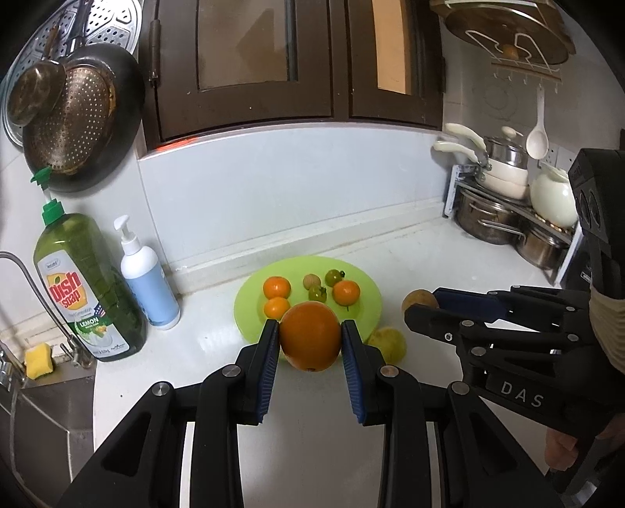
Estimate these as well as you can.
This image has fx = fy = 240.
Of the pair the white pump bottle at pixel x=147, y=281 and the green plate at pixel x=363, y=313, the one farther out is the green plate.
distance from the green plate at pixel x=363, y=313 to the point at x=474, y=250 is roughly 37.9 cm
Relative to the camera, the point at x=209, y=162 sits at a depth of 32.3 cm.
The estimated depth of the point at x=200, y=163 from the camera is 31.8 cm.
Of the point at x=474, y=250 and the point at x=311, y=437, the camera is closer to the point at x=311, y=437.
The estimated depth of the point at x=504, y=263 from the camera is 44.7 cm.
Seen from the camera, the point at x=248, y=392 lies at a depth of 7.1 cm.
